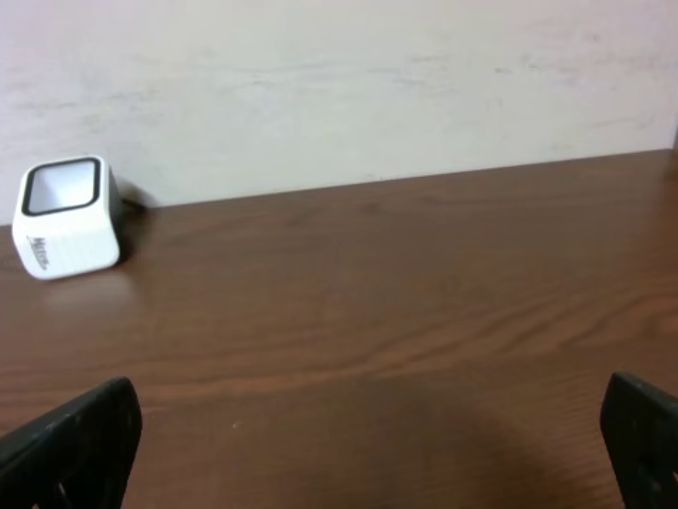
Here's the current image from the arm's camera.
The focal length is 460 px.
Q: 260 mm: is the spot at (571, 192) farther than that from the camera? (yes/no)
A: Yes
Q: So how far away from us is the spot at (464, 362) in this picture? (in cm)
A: 30.9
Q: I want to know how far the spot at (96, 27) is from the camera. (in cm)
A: 48.7
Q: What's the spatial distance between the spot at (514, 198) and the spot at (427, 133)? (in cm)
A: 13.6
